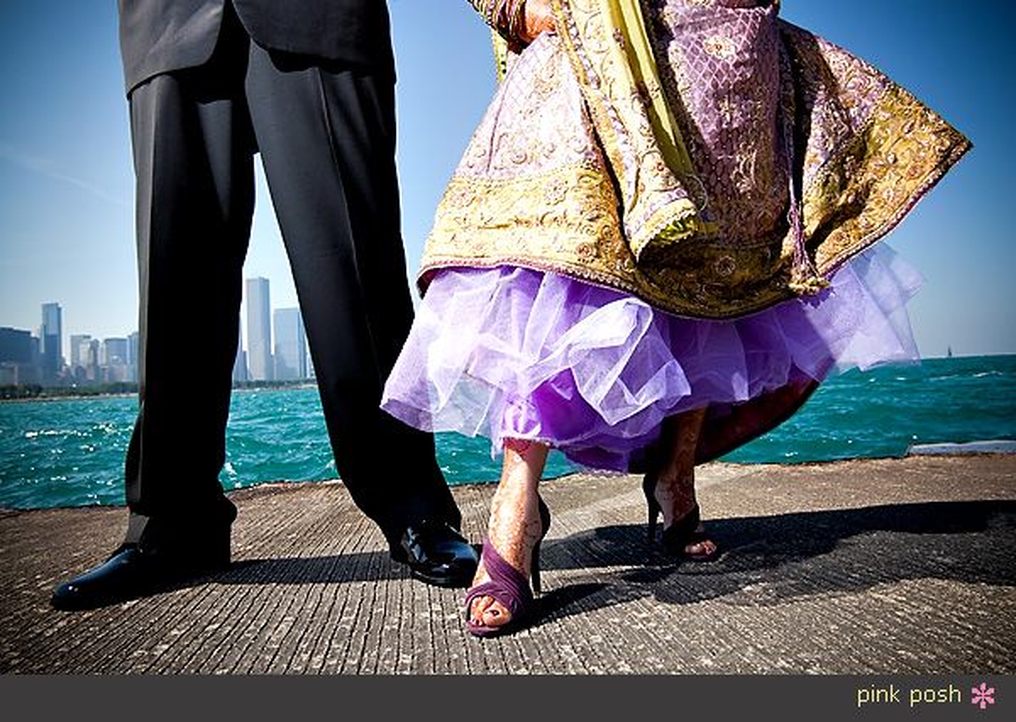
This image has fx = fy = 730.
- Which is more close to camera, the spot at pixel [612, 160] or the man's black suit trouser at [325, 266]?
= spot at pixel [612, 160]
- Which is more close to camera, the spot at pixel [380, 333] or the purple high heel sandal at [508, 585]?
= purple high heel sandal at [508, 585]
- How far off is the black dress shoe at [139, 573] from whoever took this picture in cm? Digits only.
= 114.4
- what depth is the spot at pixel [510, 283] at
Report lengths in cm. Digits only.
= 99.8
